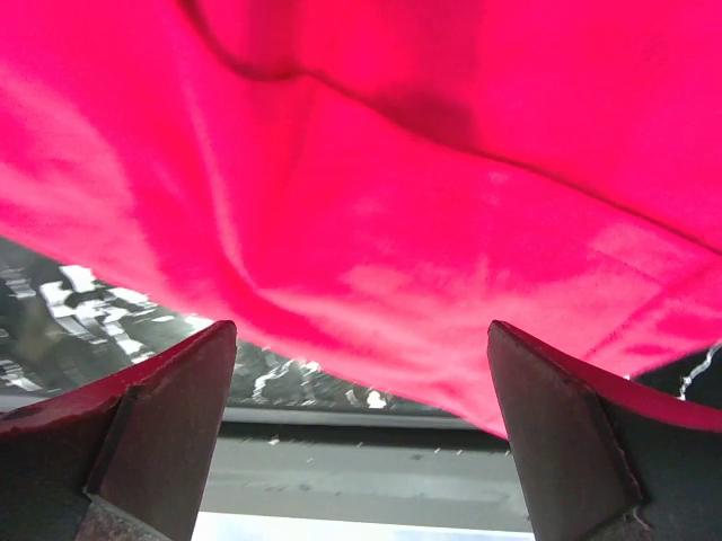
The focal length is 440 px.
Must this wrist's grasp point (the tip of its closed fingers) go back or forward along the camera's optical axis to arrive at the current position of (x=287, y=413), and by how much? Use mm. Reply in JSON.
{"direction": "forward", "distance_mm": 86}

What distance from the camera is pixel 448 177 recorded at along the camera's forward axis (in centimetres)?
13.2

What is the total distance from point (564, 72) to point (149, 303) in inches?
6.70

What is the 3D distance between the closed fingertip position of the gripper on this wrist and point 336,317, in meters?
0.029

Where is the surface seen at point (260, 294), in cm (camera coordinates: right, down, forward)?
(-4.0, 0.7, 17.0)

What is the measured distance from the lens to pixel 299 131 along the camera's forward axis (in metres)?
0.126

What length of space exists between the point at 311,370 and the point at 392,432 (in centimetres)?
6.6

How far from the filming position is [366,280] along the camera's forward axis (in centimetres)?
16.4

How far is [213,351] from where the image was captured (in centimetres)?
12.9

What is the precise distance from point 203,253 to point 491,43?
114 mm

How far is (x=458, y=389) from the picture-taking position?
203mm

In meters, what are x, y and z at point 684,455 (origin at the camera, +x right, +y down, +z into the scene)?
(0.043, 0.024, 0.059)

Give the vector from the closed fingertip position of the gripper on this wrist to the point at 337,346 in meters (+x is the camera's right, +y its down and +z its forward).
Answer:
(-0.010, 0.011, 0.041)

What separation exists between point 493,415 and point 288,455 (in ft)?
0.419

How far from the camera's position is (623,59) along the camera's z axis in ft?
0.351

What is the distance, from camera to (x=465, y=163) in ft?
0.424

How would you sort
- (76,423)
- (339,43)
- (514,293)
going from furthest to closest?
(514,293)
(339,43)
(76,423)

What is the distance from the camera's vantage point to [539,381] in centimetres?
10.7

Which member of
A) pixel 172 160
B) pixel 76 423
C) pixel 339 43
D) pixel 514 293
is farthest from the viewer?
pixel 514 293

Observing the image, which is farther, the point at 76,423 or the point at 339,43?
the point at 339,43

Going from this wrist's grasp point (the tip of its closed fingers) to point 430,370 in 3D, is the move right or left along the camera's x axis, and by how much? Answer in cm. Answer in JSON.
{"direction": "right", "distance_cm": 3.1}

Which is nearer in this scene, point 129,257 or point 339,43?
point 339,43

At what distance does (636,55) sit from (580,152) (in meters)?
0.026

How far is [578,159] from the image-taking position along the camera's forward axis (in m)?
0.126

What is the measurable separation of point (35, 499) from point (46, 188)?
11.8 cm

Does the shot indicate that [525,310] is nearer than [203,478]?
No

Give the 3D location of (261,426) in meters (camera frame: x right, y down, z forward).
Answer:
(-0.059, 0.085, 0.248)
